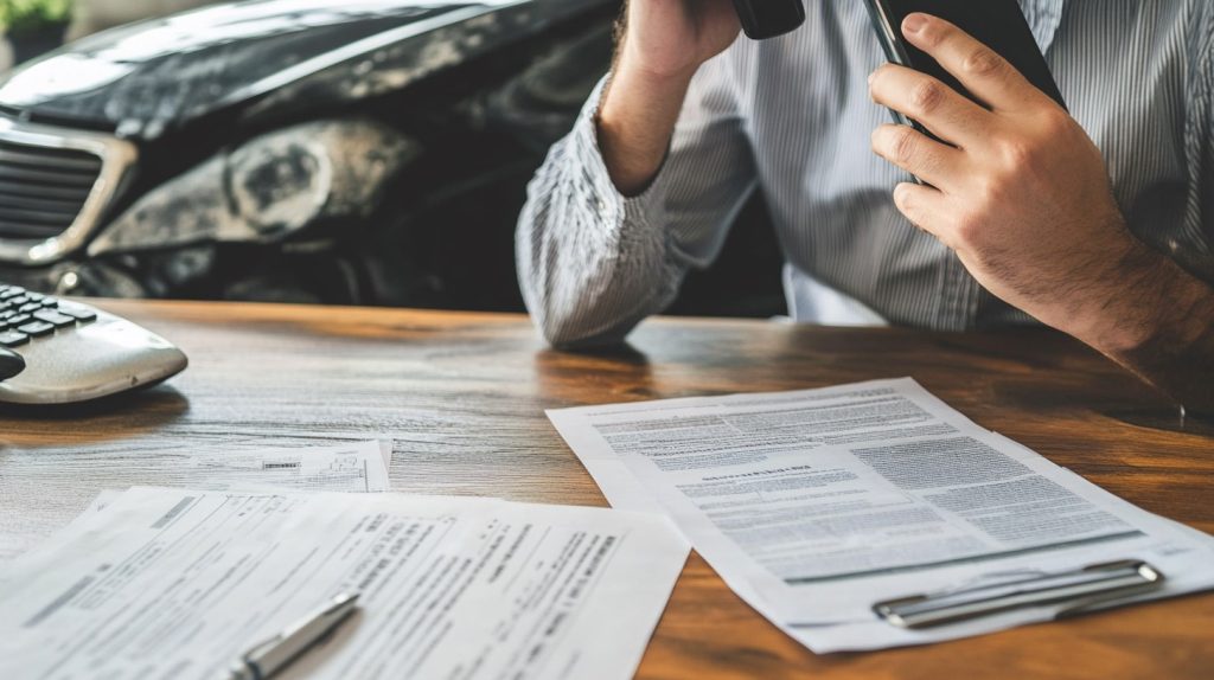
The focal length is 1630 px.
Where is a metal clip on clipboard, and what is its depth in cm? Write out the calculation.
Pixel: (1026, 594)
Endpoints: (880, 616), (1162, 575)
Span in pixels = √((1162 − 880)² + (616 − 575)²) = 285 px
Actual span ≈ 13.5 cm
Distance = focal length × actual span ÷ span in pixels = 1630 × 13.5 ÷ 285 = 77.2 cm
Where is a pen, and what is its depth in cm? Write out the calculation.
Pixel: (293, 640)
Endpoints: (231, 679), (357, 597)
Span in pixels = √((357 − 231)² + (679 − 597)²) = 150 px
Actual span ≈ 6.6 cm
Distance = focal length × actual span ÷ span in pixels = 1630 × 6.6 ÷ 150 = 71.7 cm
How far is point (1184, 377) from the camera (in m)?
1.040
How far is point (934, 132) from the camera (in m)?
0.967
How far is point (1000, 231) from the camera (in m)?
0.973
